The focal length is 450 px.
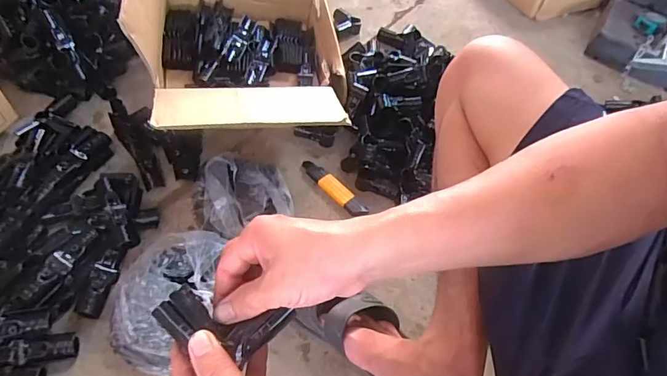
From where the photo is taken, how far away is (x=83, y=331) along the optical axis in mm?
647

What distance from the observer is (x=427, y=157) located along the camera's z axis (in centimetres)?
80.2

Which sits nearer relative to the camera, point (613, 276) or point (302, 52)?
point (613, 276)

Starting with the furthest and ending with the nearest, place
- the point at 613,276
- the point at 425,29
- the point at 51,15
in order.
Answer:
the point at 425,29
the point at 51,15
the point at 613,276

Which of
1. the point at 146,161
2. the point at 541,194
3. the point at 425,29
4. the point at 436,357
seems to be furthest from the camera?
the point at 425,29

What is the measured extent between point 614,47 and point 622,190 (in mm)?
1071

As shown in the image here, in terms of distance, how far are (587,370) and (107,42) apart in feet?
3.29

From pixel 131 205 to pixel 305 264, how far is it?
0.56m

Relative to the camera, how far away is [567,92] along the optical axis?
49.5 centimetres

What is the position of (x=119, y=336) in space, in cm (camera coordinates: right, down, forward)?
(-29.1, 20.2, 61.0)

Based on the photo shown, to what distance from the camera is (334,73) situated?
0.85 m

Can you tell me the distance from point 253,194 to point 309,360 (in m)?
0.29

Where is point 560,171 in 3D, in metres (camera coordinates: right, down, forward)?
(0.164, -0.012, 0.325)

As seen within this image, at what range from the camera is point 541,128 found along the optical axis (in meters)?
0.48

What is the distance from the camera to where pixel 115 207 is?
704 mm

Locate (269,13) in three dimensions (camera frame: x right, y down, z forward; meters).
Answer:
(-0.143, -0.390, 1.008)

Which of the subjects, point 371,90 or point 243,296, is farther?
point 371,90

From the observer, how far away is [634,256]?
15.07 inches

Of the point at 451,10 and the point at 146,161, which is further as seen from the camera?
the point at 451,10

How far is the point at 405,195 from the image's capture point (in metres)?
0.82

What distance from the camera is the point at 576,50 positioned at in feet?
4.03

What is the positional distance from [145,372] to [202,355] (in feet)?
1.14

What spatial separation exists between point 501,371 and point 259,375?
0.23 metres
